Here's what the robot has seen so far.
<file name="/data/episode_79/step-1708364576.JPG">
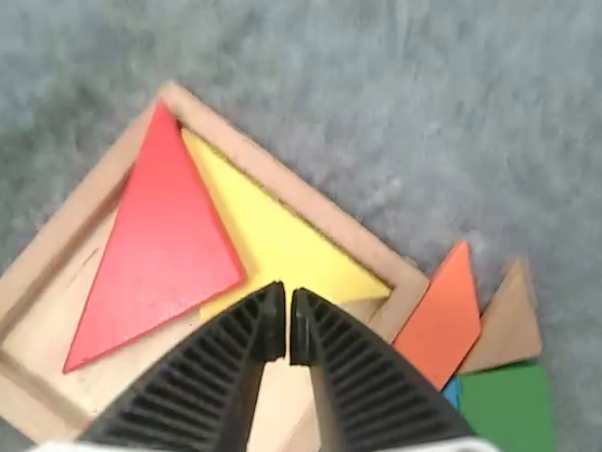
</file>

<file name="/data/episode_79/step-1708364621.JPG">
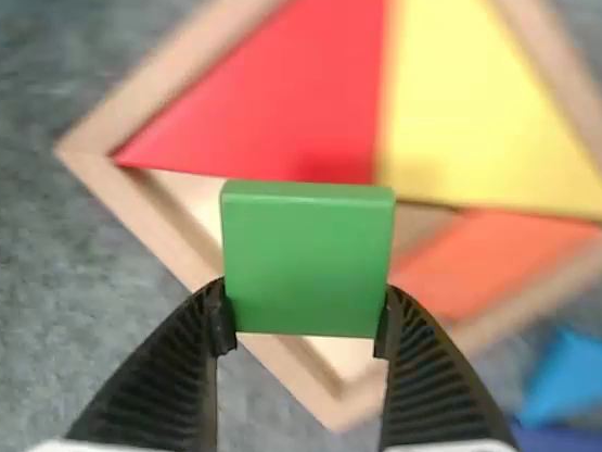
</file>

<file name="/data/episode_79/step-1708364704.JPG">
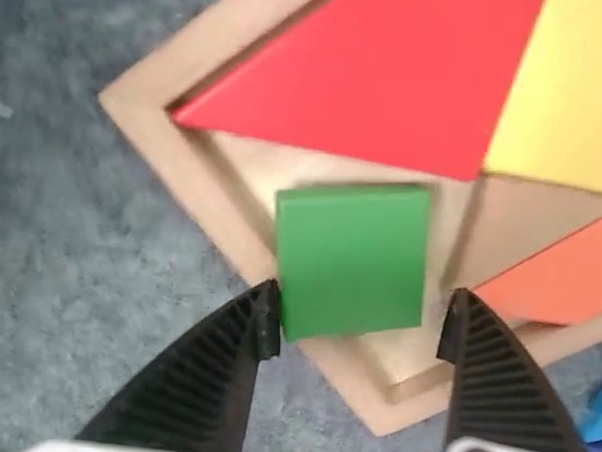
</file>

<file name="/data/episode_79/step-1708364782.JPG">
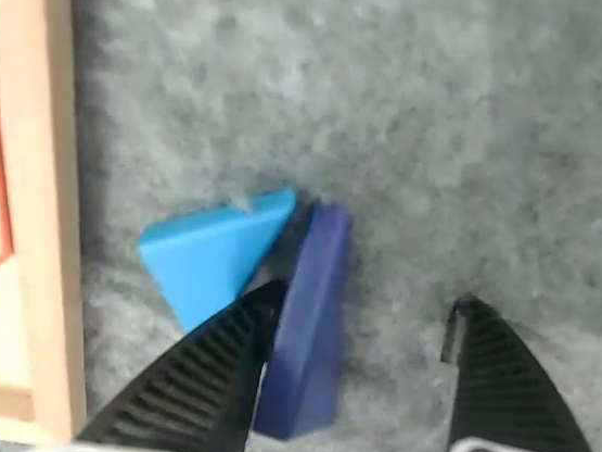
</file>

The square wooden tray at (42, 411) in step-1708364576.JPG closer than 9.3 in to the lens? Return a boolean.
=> True
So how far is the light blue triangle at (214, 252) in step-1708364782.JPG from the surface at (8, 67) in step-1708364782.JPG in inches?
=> 2.0 in.
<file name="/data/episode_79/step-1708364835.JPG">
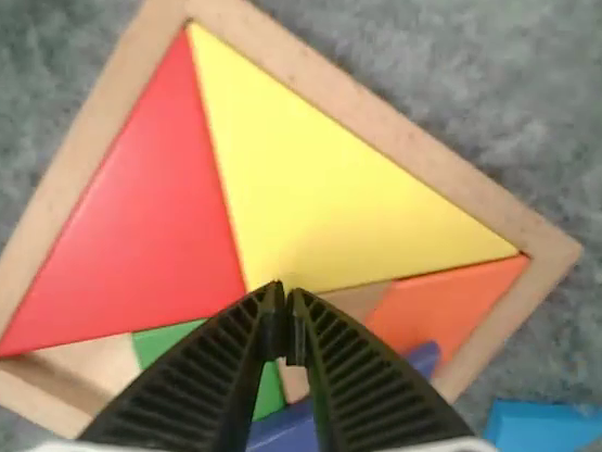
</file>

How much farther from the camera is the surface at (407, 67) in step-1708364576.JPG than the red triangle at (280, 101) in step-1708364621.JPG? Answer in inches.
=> 2.6 in.
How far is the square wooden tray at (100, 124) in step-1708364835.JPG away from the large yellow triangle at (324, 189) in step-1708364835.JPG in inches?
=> 2.2 in.
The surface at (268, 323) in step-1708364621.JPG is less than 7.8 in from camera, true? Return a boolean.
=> True
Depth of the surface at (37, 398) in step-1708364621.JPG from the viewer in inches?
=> 6.9 in.
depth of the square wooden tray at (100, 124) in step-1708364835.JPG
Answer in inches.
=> 4.7 in.
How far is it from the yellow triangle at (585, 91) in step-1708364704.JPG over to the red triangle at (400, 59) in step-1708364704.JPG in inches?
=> 1.6 in.
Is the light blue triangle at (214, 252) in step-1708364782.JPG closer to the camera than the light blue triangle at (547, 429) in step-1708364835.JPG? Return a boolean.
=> True
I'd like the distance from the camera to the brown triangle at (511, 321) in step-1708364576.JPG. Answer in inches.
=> 7.4 in.
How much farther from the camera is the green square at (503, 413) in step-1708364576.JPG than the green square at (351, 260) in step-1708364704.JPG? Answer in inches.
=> 2.4 in.
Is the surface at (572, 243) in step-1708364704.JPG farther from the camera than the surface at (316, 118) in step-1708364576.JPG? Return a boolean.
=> False
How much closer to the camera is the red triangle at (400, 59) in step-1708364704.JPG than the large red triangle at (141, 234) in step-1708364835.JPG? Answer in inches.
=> 1.0 in.
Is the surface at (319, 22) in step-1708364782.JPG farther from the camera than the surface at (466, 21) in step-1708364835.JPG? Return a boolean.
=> False
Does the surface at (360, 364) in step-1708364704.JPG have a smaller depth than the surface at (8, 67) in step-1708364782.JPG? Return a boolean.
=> False
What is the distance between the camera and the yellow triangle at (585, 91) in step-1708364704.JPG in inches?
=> 4.0 in.
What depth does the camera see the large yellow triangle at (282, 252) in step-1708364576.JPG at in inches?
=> 7.1 in.
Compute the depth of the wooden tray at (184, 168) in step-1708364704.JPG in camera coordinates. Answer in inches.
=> 4.5 in.
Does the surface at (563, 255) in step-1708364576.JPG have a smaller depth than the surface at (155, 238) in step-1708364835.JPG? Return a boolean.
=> False
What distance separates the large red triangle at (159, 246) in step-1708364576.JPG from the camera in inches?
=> 6.9 in.
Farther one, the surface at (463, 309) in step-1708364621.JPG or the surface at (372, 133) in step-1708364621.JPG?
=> The surface at (463, 309) in step-1708364621.JPG.
